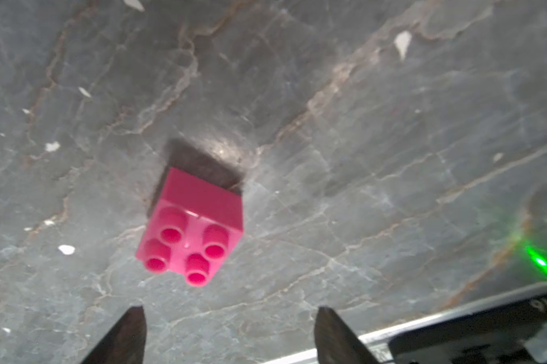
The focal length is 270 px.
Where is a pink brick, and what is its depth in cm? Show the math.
Pixel: (193, 234)
Opposite edges: (177, 273), (212, 184)
Apparent size = sqrt((212 - 177)**2 + (273 - 184)**2) = 96 px
Physical size ~ 3.6 cm
Depth = focal length * physical size / apparent size = 270 * 3.6 / 96 = 10.1 cm
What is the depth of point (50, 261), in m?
0.137
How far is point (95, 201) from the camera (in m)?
0.116
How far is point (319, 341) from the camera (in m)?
0.091
